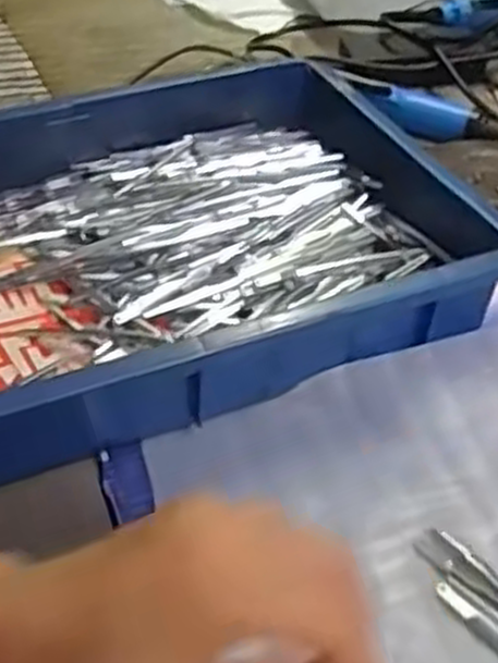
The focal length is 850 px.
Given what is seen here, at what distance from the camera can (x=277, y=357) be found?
47.5 centimetres

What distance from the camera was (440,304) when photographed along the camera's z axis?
511 millimetres

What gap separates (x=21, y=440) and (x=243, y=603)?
20.3 cm

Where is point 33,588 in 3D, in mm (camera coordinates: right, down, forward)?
(-68, 78, 278)

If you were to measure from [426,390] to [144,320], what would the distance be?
173mm

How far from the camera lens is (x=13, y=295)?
574 mm

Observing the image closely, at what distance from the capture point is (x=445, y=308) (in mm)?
518

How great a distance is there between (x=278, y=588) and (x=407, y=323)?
26.8 centimetres

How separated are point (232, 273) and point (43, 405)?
0.183 meters

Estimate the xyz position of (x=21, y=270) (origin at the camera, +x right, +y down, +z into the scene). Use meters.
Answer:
(-0.160, -0.042, 0.589)

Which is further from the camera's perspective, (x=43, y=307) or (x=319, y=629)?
(x=43, y=307)

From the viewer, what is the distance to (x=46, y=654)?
261 millimetres

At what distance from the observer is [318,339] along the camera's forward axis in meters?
0.482

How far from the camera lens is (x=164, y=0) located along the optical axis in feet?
3.165

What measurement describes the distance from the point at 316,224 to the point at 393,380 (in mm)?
133

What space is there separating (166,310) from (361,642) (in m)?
0.296

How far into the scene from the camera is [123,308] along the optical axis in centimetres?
54.3

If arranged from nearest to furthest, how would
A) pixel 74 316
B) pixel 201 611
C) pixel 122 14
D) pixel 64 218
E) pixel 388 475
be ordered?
pixel 201 611 < pixel 388 475 < pixel 74 316 < pixel 64 218 < pixel 122 14

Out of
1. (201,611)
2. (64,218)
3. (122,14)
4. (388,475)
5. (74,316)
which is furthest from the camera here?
(122,14)

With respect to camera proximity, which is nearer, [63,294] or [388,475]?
[388,475]

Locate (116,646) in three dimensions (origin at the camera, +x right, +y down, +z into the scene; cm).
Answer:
(-3.8, 8.6, 25.5)

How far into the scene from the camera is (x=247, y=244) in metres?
0.581

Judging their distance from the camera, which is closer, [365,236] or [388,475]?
[388,475]
